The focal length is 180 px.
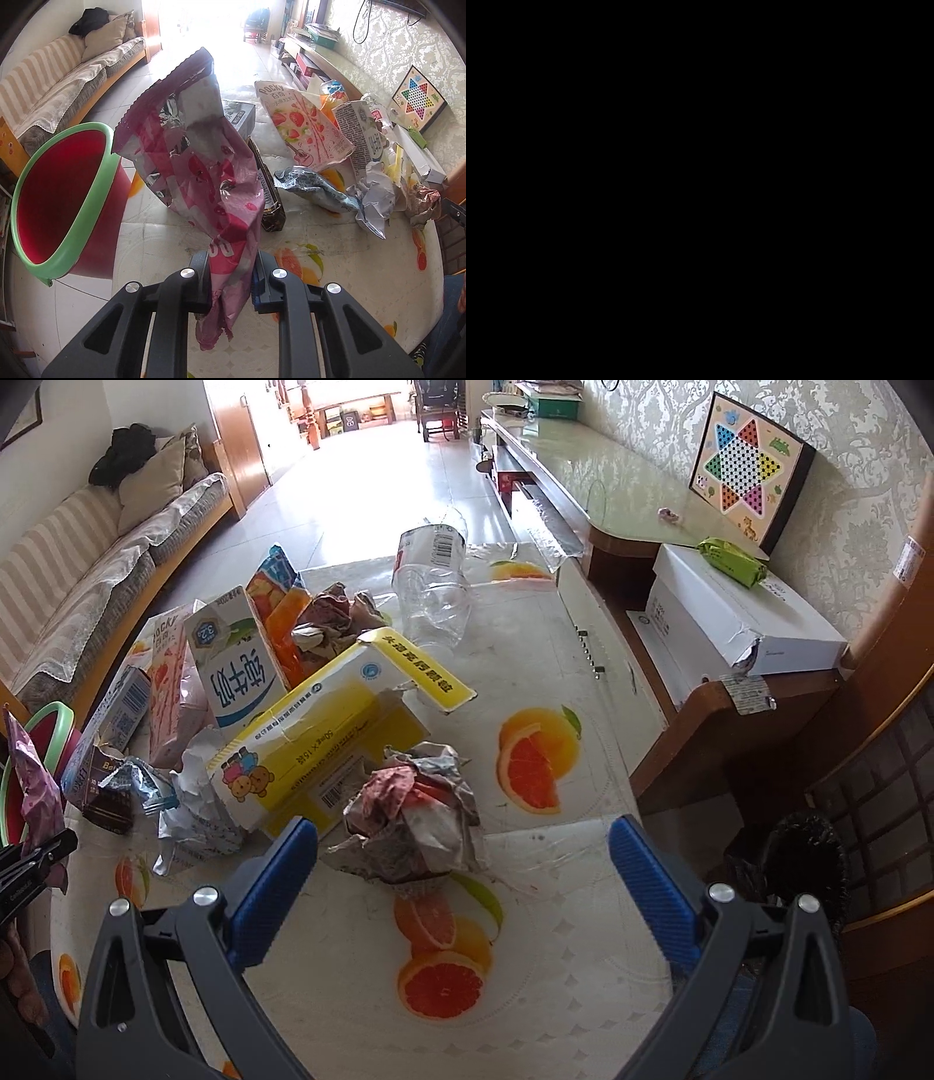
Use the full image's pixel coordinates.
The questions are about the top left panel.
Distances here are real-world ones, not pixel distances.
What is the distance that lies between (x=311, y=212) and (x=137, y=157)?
17.3 centimetres

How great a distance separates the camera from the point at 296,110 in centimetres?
20.2

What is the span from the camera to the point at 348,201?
0.152 metres

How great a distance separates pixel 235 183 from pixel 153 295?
6.6 centimetres

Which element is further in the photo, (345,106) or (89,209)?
(345,106)

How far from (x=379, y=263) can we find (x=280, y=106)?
0.777 ft

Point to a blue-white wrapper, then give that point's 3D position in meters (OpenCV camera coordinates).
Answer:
(314, 189), at (0.077, -0.006, 0.157)

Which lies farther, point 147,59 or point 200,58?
point 147,59

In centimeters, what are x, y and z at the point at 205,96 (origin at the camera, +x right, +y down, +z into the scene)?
(-1.3, -4.6, 7.3)

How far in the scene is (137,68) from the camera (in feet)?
4.647

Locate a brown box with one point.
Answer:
(269, 203)

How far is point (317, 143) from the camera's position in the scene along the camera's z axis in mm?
188

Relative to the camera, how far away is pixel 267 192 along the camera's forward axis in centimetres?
14.2

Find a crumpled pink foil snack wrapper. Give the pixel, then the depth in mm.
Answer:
(198, 162), 86 mm

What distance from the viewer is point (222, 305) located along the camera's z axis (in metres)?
0.080

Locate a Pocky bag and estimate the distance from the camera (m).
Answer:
(306,130), 0.193 m

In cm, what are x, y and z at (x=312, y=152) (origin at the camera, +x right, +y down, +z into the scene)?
(8.9, -4.9, 18.5)

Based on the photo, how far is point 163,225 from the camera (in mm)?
166

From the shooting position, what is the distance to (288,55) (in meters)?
1.274

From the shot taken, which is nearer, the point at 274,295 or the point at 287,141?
the point at 274,295

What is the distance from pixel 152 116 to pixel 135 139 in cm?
1.7
